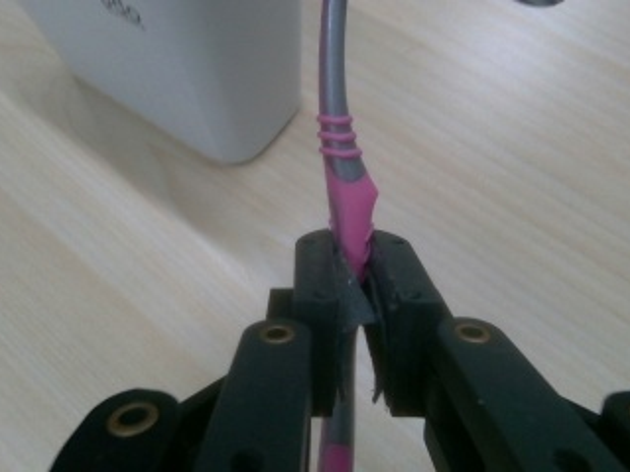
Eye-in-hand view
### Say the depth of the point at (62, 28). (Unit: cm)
20.5

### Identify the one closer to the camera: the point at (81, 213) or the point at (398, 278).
point at (398, 278)

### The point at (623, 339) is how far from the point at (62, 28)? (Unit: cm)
31.0

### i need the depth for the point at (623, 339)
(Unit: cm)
20.5

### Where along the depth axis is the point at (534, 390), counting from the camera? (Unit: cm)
5.8

